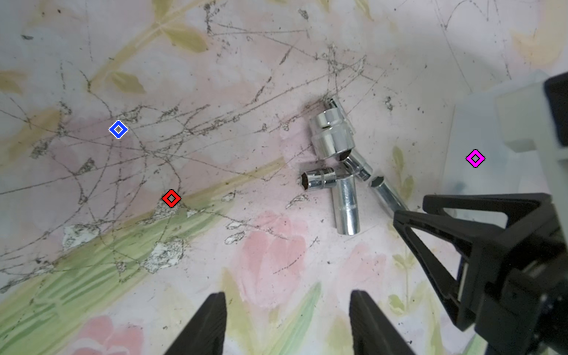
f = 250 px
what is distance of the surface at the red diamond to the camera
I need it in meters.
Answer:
0.176 meters.
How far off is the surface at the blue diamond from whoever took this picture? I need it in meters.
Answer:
0.163 meters.
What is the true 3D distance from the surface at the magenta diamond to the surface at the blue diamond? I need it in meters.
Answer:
0.347 meters.
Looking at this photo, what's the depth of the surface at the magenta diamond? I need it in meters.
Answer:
0.279 meters.
